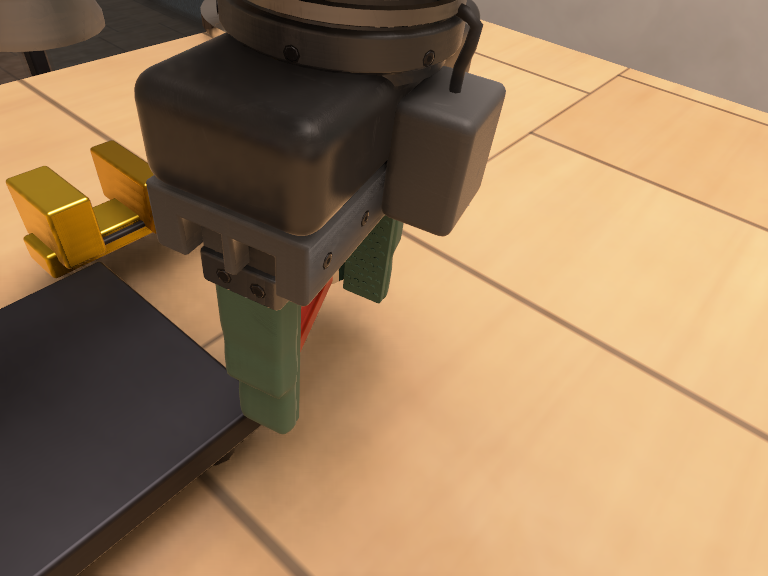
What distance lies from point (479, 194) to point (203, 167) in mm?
283

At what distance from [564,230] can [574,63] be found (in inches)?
11.94

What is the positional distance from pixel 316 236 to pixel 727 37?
2854 mm

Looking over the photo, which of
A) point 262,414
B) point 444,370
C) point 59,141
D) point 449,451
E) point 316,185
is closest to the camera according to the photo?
point 316,185

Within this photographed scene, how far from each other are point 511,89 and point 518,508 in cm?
40.7

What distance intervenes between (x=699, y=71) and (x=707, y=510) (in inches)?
109.76

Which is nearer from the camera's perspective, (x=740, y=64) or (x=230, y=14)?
(x=230, y=14)

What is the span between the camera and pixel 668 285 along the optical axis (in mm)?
328

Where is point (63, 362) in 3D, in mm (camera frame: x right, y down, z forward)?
(-128, 30, 225)

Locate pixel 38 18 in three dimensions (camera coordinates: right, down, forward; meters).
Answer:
(-0.101, -0.078, 0.164)

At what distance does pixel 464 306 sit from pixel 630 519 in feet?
0.416

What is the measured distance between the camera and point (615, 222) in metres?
0.372

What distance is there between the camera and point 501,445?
241 millimetres

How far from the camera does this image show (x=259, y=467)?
0.739ft

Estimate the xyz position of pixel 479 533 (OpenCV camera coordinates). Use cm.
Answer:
(3.6, 9.3, 21.2)

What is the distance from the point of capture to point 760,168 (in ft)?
1.450

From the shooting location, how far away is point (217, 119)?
11.5cm

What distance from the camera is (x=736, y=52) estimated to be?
7.744 feet

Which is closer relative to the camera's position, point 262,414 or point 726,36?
point 262,414

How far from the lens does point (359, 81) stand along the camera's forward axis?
0.127 meters

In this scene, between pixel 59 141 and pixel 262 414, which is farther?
pixel 59 141

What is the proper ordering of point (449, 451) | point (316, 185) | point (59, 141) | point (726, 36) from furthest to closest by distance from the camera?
point (726, 36) → point (59, 141) → point (449, 451) → point (316, 185)

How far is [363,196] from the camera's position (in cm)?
14.6
